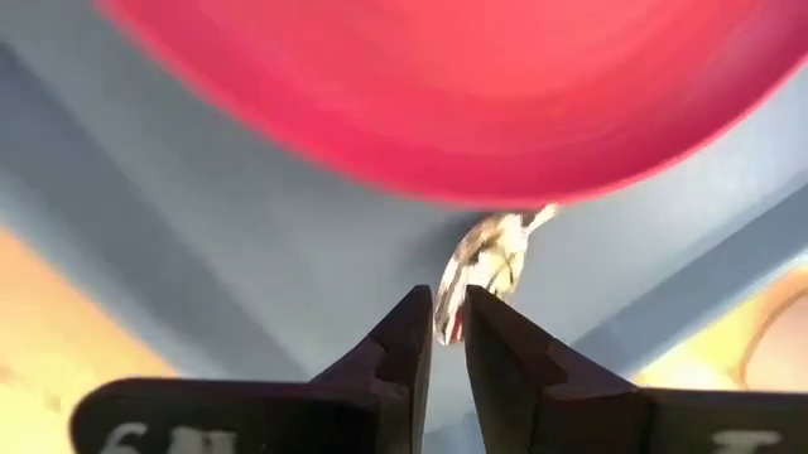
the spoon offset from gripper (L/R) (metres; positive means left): -0.02
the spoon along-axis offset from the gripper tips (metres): 0.04
